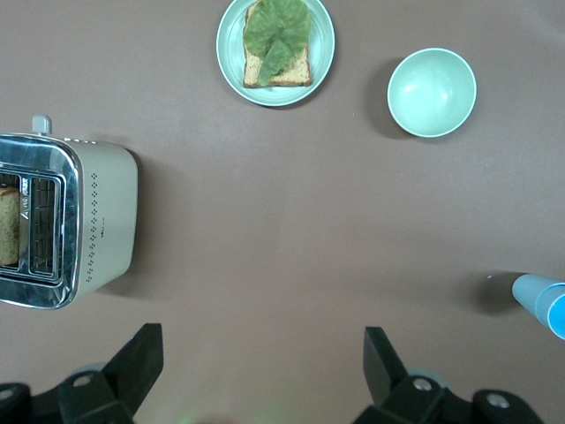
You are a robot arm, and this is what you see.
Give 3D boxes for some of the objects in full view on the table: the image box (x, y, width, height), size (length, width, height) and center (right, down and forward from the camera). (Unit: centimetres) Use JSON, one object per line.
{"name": "mint green bowl", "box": [388, 48, 89, 90], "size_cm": [13.2, 12.7, 4.9], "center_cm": [23.9, -19.1, 55.8]}

